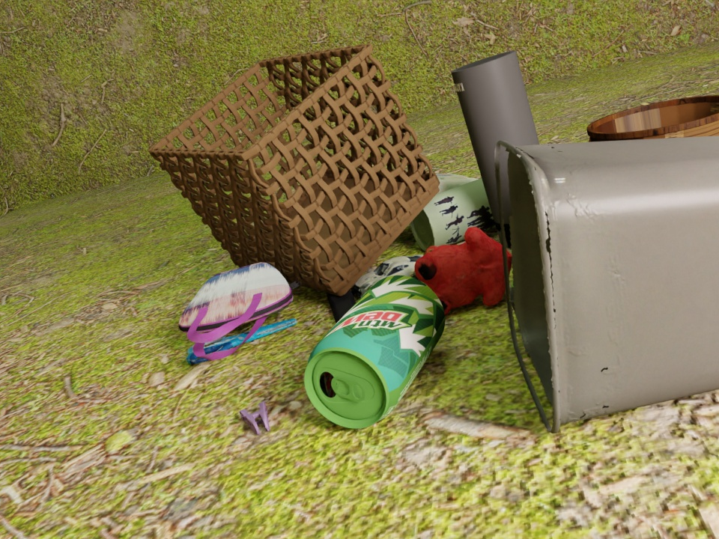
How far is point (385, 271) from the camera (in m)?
0.853
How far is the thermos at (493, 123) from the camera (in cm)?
88.2
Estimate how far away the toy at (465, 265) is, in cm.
76.4
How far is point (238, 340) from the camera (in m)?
0.808
